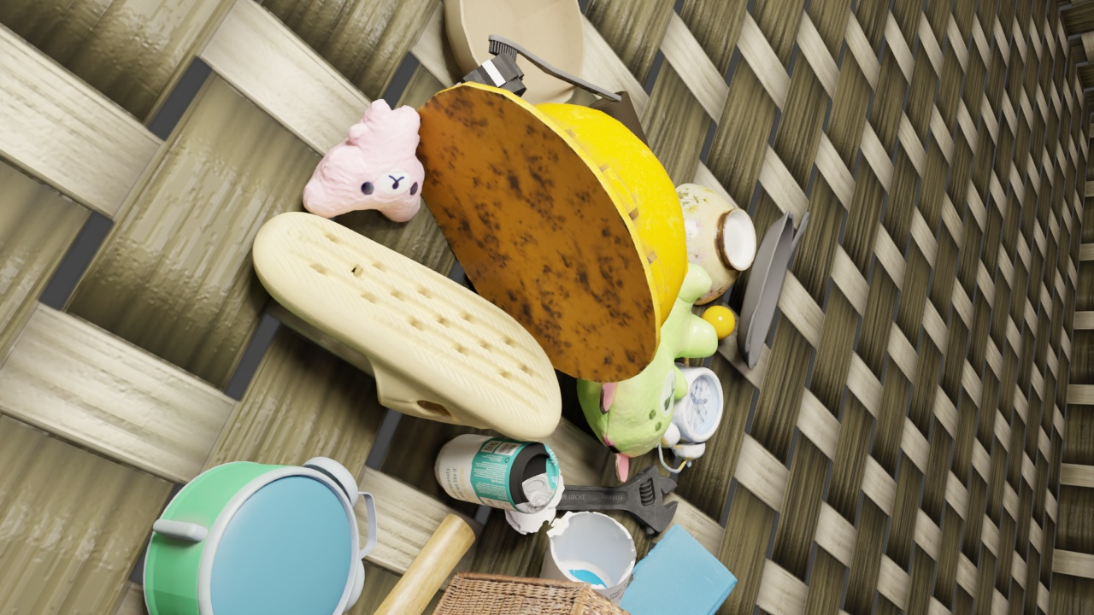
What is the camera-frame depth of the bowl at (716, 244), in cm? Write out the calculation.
Edges: (692, 183), (713, 300)
Real size parallel to the image plane ≈ 13.9 cm
Size in the image = √((713 - 692)² + (300 - 183)²) = 119 px
Focal length ≈ 780 px
Distance from the camera = focal length · real size / size in the image = 780 · 13.9 / 119 = 91.1 cm
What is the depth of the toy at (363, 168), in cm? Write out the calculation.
Edges: (383, 99), (383, 214)
Real size parallel to the image plane ≈ 8.5 cm
Size in the image = 214 - 99 = 115 px
Distance from the camera = focal length · real size / size in the image = 780 · 8.5 / 115 = 57.7 cm
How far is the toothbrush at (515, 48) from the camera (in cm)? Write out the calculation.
Edges: (488, 40), (622, 97)
Real size parallel to the image plane ≈ 12.8 cm
Size in the image = √((622 - 488)² + (97 - 40)²) = 146 px
Distance from the camera = focal length · real size / size in the image = 780 · 12.8 / 146 = 68.4 cm
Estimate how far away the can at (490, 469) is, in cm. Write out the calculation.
Edges: (434, 465), (561, 484)
Real size parallel to the image plane ≈ 10.3 cm
Size in the image = √((561 - 434)² + (484 - 465)²) = 128 px
Distance from the camera = focal length · real size / size in the image = 780 · 10.3 / 128 = 62.8 cm
